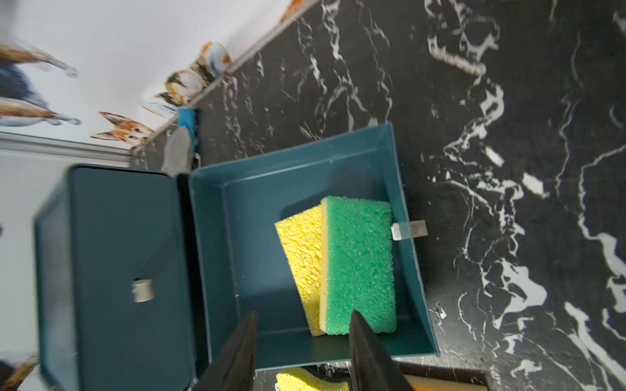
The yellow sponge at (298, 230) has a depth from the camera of two hundred thirty-seven millimetres.
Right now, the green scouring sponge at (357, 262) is one hundred twenty-eight millimetres from the gripper tips.
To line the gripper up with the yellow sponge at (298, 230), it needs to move seven millimetres to the left.
